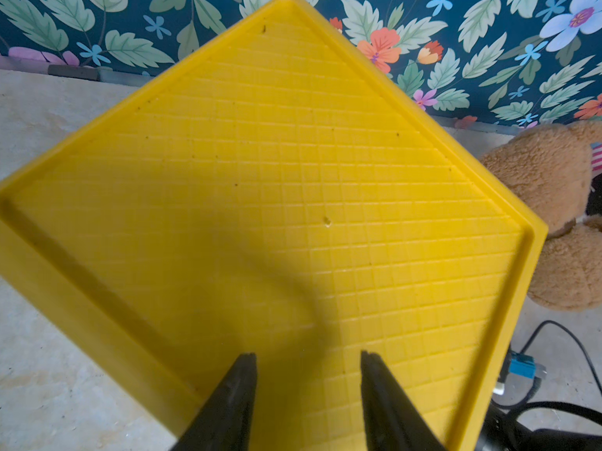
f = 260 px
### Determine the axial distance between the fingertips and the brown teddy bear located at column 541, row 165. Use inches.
about 9.9 in

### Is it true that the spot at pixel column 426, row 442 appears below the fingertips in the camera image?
yes

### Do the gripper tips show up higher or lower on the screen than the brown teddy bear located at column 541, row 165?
lower

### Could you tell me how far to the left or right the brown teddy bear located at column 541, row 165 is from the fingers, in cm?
28.2 cm to the right

